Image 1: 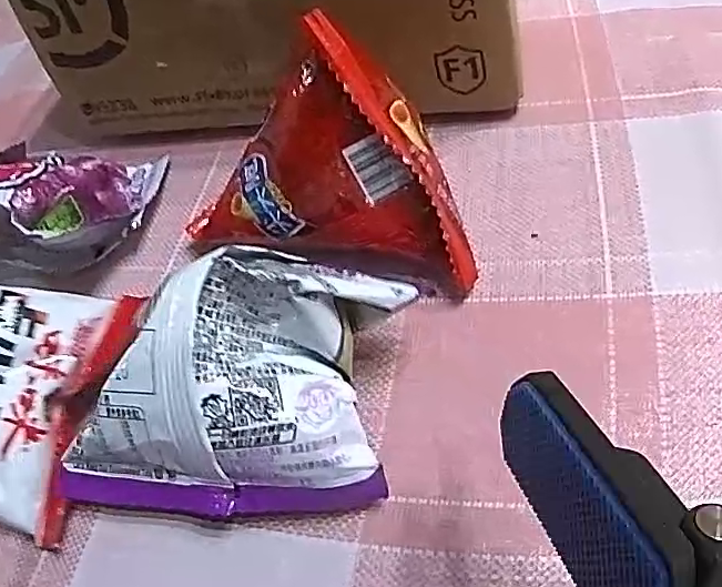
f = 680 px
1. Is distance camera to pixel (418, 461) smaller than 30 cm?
Yes.
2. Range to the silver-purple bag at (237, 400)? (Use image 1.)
16.8 cm.
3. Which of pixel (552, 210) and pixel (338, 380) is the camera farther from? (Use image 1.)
Pixel (552, 210).
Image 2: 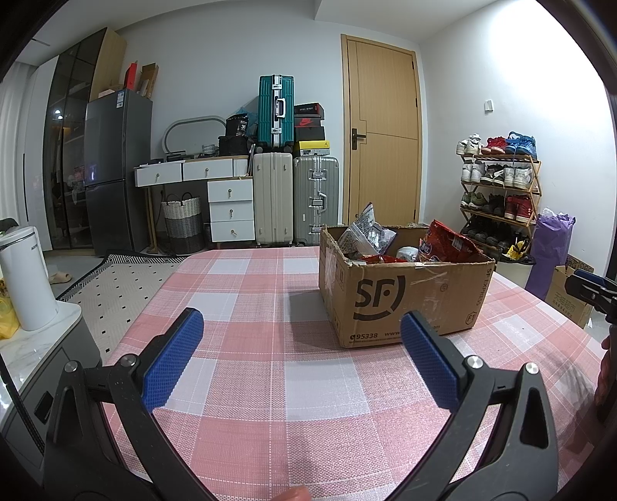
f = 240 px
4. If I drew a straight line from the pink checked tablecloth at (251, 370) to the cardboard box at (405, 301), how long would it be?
18.6 cm.
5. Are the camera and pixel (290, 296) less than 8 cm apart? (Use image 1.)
No.
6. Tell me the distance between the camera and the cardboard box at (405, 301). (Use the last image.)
23.4 cm.
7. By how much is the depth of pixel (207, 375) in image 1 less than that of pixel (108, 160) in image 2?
150.1 cm.
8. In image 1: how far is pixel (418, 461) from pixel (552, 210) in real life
10.0 cm.
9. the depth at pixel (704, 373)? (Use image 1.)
18.1 cm.
